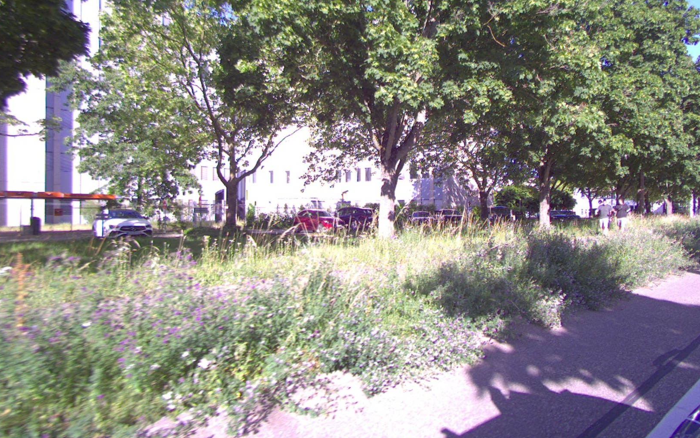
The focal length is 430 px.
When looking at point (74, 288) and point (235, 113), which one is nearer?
point (74, 288)

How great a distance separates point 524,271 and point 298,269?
438 cm

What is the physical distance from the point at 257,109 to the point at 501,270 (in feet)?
31.8

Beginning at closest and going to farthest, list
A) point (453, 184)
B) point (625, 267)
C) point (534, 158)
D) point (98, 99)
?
point (625, 267), point (534, 158), point (98, 99), point (453, 184)

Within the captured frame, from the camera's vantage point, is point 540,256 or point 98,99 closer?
point 540,256

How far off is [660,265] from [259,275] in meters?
8.33

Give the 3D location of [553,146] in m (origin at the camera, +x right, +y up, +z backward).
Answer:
(9.23, 3.19, -19.25)

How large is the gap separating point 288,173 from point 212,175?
53.5 ft

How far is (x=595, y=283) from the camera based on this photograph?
7.24m

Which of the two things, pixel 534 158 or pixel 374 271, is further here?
pixel 534 158

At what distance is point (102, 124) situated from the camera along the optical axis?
3070 centimetres

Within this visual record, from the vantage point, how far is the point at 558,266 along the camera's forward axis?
6.70 meters

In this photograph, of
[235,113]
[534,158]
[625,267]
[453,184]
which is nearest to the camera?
[625,267]

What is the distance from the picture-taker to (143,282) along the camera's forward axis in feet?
22.8

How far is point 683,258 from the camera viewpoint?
390 inches

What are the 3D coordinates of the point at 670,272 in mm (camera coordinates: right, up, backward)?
(7172, -1142, -9514)

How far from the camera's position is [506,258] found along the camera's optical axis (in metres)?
6.34

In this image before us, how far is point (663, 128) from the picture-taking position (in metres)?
17.3

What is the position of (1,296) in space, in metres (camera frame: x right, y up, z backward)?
(-4.73, -1.01, -5.92)

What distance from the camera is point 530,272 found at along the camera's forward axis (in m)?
6.75

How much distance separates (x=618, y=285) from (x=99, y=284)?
861 cm

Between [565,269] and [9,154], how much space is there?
48.6 m

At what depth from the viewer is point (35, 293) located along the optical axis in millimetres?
6180
